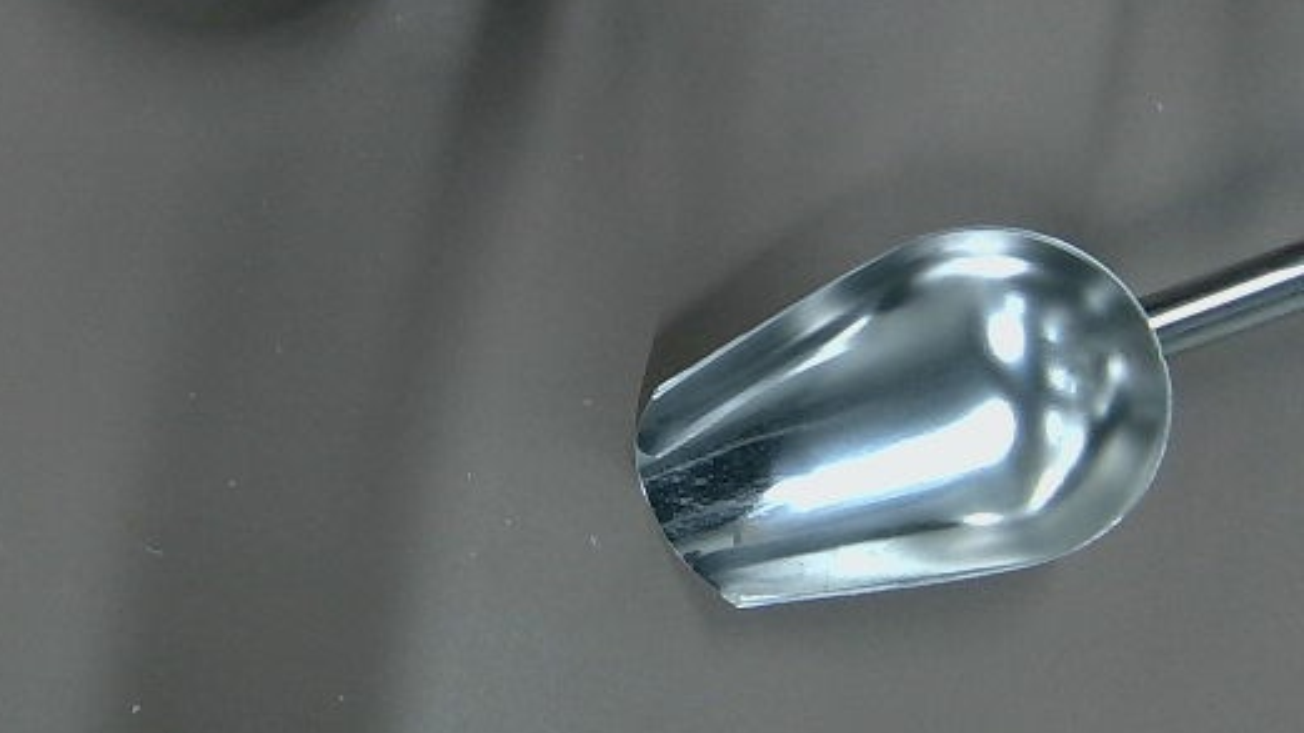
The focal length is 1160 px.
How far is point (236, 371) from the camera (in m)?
0.369
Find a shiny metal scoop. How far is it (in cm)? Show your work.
Location: (949, 416)
Endpoints: (947, 232), (1009, 569)
Apparent size = sqrt((1009 - 947)**2 + (569 - 232)**2) = 343 px
Real size ~ 10.1 cm
Depth = focal length * real size / apparent size = 1160 * 10.1 / 343 = 34.2 cm
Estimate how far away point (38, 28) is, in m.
0.373
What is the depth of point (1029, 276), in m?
0.334
